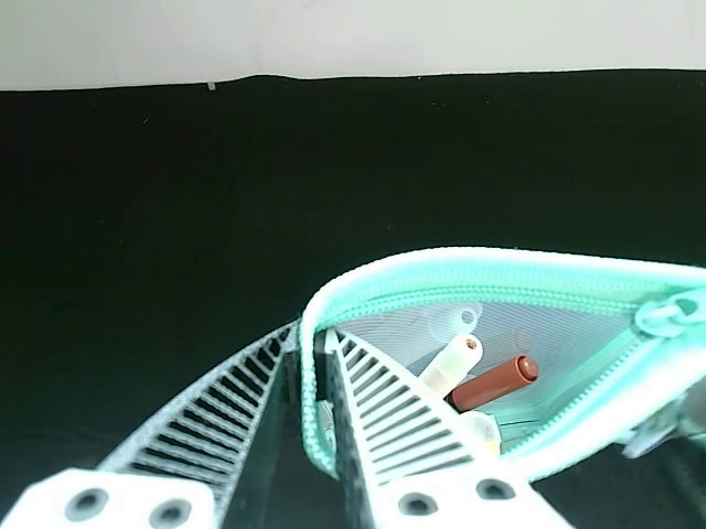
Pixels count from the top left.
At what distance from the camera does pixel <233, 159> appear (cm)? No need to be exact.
32
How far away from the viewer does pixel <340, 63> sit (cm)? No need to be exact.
34
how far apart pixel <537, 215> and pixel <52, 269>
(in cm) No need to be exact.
30
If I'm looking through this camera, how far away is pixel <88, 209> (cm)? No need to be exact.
31
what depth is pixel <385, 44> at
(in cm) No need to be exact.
33
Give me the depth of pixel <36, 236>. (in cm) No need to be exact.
30
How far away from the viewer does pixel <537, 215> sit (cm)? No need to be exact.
31
